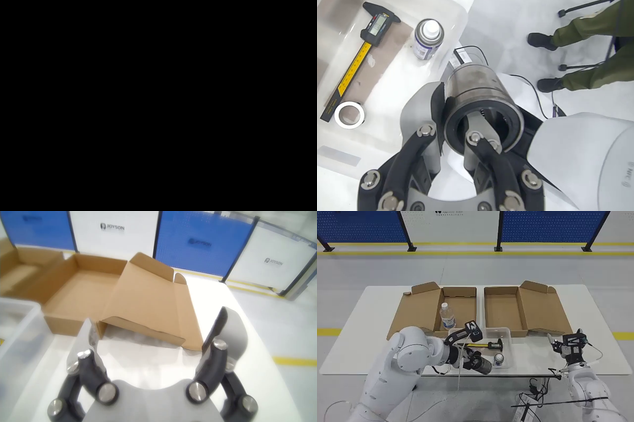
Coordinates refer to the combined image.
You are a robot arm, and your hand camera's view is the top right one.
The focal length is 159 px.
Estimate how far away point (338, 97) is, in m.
0.28
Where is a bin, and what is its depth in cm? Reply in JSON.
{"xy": [461, 18], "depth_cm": 25.0}
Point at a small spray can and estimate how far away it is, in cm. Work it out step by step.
Location: (428, 39)
Edges: (413, 38), (442, 41)
Span in the image = sqrt((442 - 413)^2 + (41 - 38)^2) = 29 px
True span: about 4.3 cm
Depth = focal length * true span / span in the image = 159 * 4.3 / 29 = 23.6 cm
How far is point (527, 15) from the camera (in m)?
1.22
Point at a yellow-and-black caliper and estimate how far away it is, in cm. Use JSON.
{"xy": [354, 67], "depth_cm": 28.5}
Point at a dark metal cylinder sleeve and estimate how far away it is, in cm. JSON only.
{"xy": [477, 86], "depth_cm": 11.8}
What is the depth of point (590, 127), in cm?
30.7
